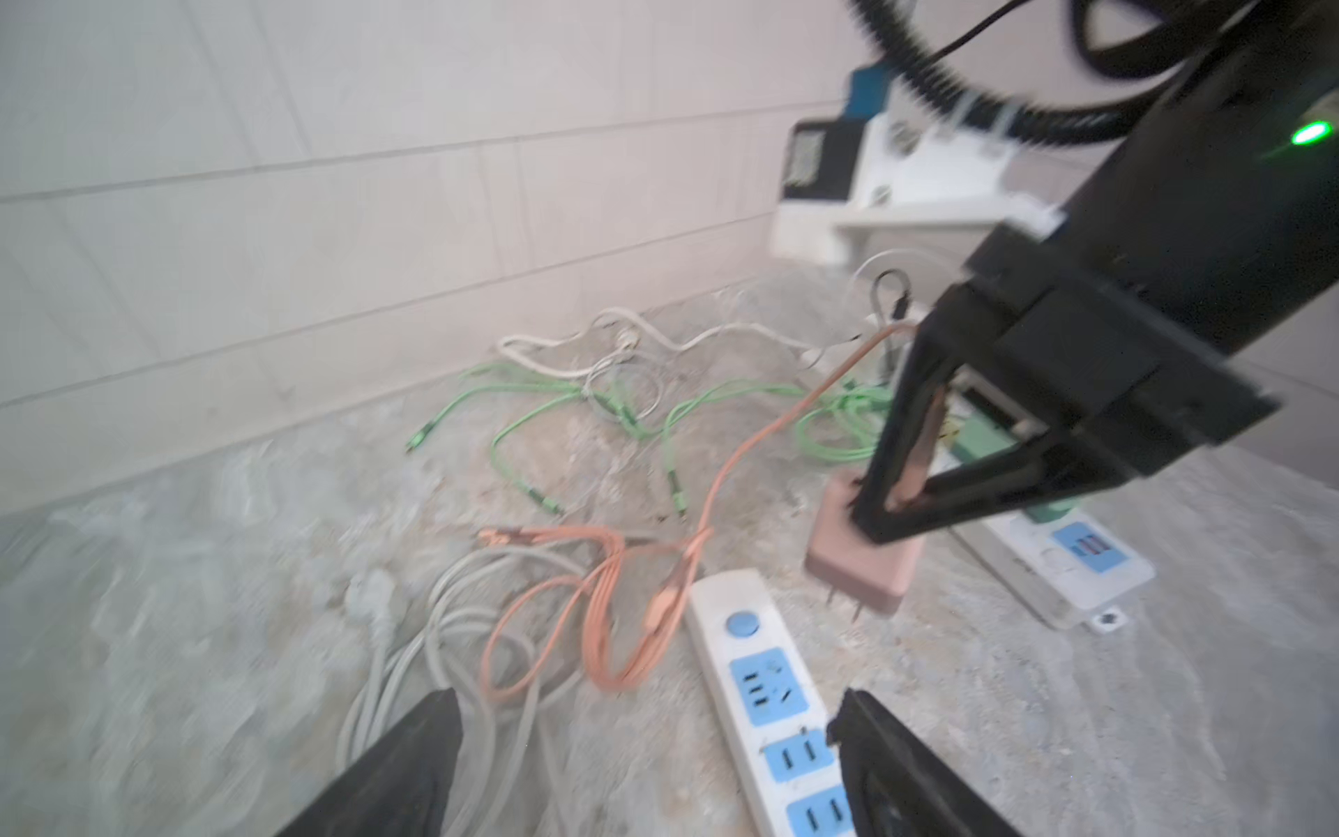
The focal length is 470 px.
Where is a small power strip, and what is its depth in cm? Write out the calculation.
Pixel: (769, 704)
Endpoints: (722, 724), (817, 691)
Size in the image = √((817 − 722)² + (724 − 691)²) = 101 px
Actual size ≈ 5.5 cm
Distance from the camera = focal length × actual size ÷ size in the image = 470 × 5.5 ÷ 101 = 25.6 cm
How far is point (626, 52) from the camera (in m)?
0.459
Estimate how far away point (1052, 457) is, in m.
0.143
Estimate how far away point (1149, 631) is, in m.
0.306
